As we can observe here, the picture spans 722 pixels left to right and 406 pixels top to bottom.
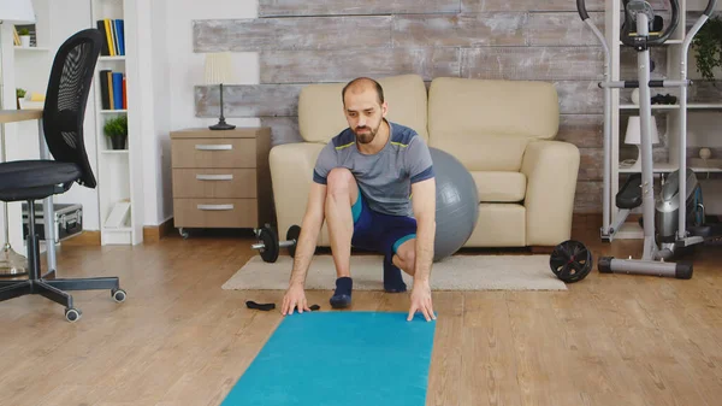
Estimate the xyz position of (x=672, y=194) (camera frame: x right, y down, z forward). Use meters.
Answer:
(1.53, -0.04, 4.89)

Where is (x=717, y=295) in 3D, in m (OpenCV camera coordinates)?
(1.51, 0.39, 4.20)

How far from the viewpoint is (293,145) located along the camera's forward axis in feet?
17.6

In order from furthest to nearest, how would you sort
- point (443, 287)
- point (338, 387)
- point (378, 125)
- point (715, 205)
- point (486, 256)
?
point (715, 205), point (486, 256), point (443, 287), point (378, 125), point (338, 387)

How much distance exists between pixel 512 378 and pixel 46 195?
198 cm

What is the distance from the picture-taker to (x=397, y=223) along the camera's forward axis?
13.4ft

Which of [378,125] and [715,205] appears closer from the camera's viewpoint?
[378,125]

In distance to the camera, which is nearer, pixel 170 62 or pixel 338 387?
pixel 338 387

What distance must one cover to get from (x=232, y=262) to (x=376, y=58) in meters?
1.68

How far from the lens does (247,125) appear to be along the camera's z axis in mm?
6250

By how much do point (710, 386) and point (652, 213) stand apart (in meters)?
1.85

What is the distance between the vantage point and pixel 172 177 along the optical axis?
19.0 feet

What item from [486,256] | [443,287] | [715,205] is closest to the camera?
[443,287]

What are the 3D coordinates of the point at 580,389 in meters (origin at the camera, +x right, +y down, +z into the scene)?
(0.65, 0.55, 2.92)

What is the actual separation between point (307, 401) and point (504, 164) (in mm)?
3130

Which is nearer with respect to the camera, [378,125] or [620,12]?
[378,125]

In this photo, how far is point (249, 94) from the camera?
6.20m

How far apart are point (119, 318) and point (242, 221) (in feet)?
6.37

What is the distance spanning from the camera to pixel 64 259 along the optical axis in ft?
17.3

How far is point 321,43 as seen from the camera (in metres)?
6.10

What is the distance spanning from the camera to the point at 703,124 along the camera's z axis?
604cm

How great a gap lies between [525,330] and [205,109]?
3.22 meters

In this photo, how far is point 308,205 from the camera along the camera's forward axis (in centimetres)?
395
